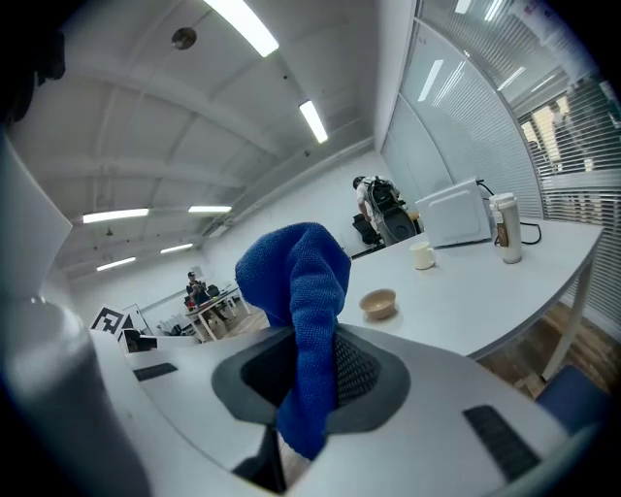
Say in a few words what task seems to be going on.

Picking up or moving a blue cloth

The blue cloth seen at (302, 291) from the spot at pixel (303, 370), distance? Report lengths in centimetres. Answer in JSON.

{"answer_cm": 5.2}

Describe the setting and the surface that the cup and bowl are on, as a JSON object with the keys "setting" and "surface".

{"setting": "office or workshop-like room", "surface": "white table"}

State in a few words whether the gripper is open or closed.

Closed on a blue cloth

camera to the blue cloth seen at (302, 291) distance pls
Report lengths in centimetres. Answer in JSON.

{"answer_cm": 9.4}

